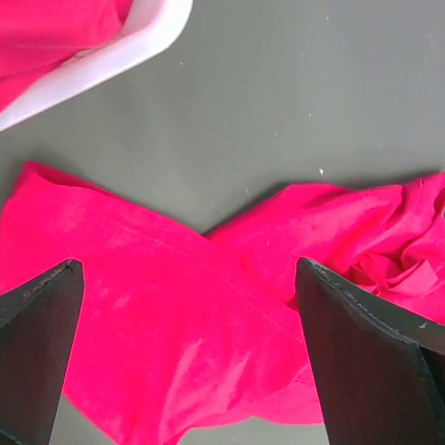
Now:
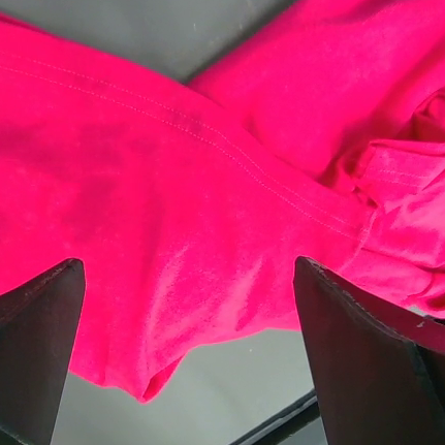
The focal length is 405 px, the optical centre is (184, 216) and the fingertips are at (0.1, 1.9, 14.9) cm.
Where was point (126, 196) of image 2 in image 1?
[162, 305]
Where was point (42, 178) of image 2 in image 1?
[110, 288]
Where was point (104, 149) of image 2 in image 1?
[152, 273]
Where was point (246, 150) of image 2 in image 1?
[240, 280]
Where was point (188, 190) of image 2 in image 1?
[202, 304]
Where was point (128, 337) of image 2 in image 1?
[153, 406]
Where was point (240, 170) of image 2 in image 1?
[236, 294]
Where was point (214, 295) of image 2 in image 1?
[214, 379]
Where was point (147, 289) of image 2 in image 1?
[170, 370]
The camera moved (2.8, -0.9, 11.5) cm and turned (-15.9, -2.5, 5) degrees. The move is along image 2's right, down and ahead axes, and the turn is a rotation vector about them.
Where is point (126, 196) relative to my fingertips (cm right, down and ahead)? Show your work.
In image 1: (162, 305)
Lens distortion: small
Corrected for the turn = (162, 305) rotated by (15.9, 2.5, -5) degrees = (183, 192)
Parallax in x = 183 − 126 = 57 px
Pixels from centre = 183 − 184 = -1 px
Depth = (focal length × move right − pixels from centre × move ahead) / parallax = (405 × 2.8 − (-1) × 11.5) / 57 = (1134 − (-11.5)) / 57 = 1145.5 / 57 = 20.1 cm
Right of the camera = (x − centre x) × depth / focal length = (126 − 184) × 20.1 / 405 = -2.9 cm
Down from the camera = (y − centre y) × depth / focal length = (196 − 216) × 20.1 / 405 = -1.0 cm
From the fingertips = (right, down, depth) − fingertips = (-2.9, -1.0, 20.1) − (0.1, 1.9, 14.9) = (-3.0, -2.9, 5.2) cm
If I closed now, would that point be between the fingertips? no
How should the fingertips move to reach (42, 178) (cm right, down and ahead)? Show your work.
In image 1: (110, 288)
Lens distortion: small
Corrected for the turn = (110, 288) rotated by (15.9, 2.5, -5) degrees = (131, 180)
Parallax in x = 131 − 42 = 89 px
Pixels from centre = 131 − 184 = -53 px
Depth = (focal length × move right − pixels from centre × move ahead) / parallax = (405 × 2.8 − (-53) × 11.5) / 89 = (1134 − (-609.5)) / 89 = 1743.5 / 89 = 19.6 cm
Right of the camera = (x − centre x) × depth / focal length = (42 − 184) × 19.6 / 405 = -6.9 cm
Down from the camera = (y − centre y) × depth / focal length = (178 − 216) × 19.6 / 405 = -1.8 cm
From the fingertips = (right, down, depth) − fingertips = (-6.9, -1.8, 19.6) − (0.1, 1.9, 14.9) = (-7.0, -3.7, 4.7) cm
If I closed now, would that point be between the fingertips? no
